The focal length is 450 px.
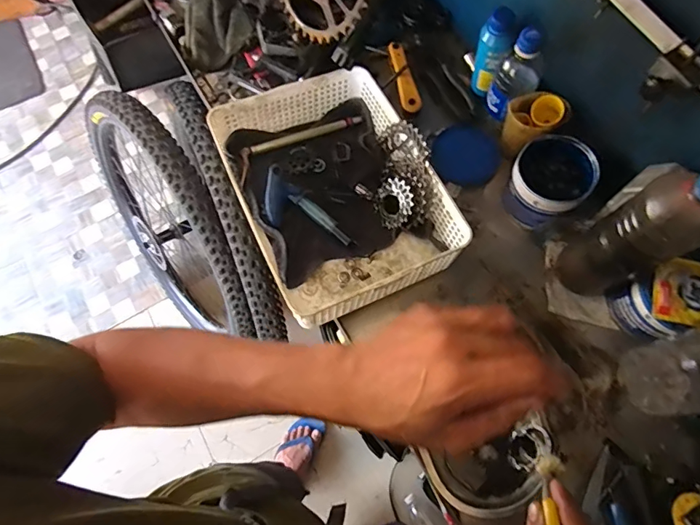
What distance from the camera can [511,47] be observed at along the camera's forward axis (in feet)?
1.978

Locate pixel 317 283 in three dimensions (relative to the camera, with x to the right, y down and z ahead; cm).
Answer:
(-4.3, 2.8, 61.1)

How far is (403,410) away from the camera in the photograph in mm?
273

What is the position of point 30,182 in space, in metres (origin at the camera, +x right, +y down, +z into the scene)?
(-1.170, -0.293, 1.689)

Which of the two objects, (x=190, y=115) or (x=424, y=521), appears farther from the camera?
(x=424, y=521)

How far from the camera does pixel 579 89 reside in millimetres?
579

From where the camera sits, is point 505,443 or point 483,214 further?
point 483,214

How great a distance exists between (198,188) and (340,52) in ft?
1.617

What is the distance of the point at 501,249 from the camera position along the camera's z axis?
0.653 m

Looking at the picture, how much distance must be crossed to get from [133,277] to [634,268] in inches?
58.40

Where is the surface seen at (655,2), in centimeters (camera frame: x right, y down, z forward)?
(31.3, -26.6, 45.7)

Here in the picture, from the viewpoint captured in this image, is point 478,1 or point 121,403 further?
point 478,1

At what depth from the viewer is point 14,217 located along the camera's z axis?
1644 mm

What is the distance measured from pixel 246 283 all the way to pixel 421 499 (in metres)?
0.810

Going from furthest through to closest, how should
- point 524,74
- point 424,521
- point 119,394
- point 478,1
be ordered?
1. point 424,521
2. point 478,1
3. point 524,74
4. point 119,394

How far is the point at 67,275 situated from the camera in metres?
1.573

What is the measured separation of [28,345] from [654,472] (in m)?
0.654

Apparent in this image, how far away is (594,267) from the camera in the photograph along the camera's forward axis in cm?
52.9

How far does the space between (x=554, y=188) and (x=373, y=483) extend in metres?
1.004

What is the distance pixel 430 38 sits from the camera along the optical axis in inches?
29.92

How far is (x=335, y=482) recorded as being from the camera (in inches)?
51.33

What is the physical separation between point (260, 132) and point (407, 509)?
108.4 centimetres

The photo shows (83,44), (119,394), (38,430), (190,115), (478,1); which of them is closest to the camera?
(38,430)
